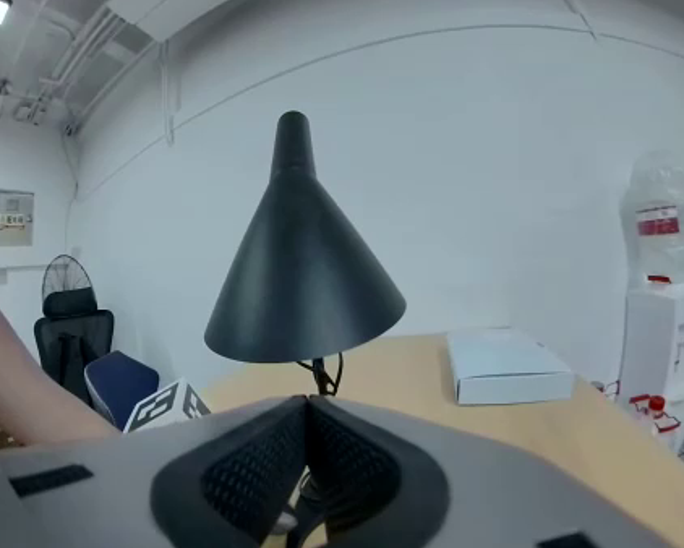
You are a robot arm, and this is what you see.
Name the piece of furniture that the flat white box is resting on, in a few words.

a light wooden table

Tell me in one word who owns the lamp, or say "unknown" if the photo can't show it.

Unknown

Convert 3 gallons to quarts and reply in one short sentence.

Three gallons is 12 quarts.

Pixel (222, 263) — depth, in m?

Pixel (222, 263) appears at a camera distance of 1.233 m.

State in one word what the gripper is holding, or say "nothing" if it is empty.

Nothing

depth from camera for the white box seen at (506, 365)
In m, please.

The camera depth at the white box seen at (506, 365) is 0.450 m.

